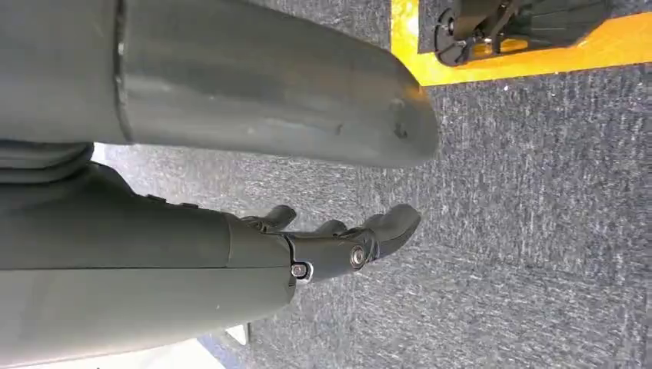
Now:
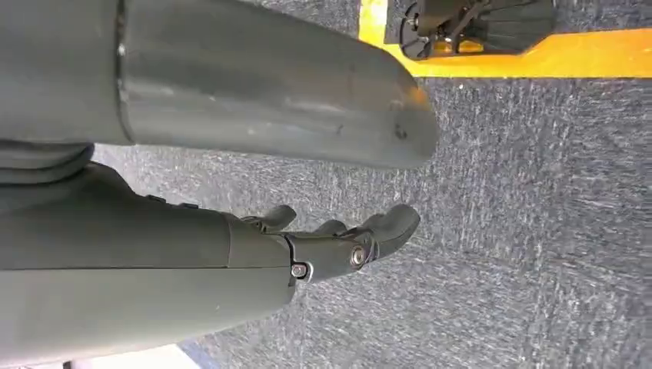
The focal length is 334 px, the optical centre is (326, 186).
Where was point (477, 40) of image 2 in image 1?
[519, 37]
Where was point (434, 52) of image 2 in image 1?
[473, 55]
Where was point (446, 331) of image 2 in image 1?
[514, 357]
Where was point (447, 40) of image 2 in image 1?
[487, 41]
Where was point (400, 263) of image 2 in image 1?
[455, 281]
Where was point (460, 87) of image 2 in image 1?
[505, 88]
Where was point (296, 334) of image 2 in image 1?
[347, 360]
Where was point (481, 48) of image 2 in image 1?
[525, 44]
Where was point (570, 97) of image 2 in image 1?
[639, 84]
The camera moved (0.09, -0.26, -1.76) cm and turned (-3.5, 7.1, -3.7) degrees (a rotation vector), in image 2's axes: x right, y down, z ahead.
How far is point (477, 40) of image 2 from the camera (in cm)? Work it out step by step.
Match in image 1: (519, 37)
Lens distortion: small
With the camera's turn undone = (519, 37) rotated by (3.5, -7.1, 3.7) degrees = (481, 33)
Shift in y = 33 - 40 = -7 px, too small to triangulate
Estimated depth ~ 55.8 cm
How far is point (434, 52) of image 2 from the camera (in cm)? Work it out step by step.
Match in image 1: (473, 55)
Lens distortion: small
With the camera's turn undone = (473, 55) rotated by (3.5, -7.1, 3.7) degrees = (437, 46)
Shift in y = 46 - 52 = -6 px, too small to triangulate
Estimated depth ~ 61.8 cm
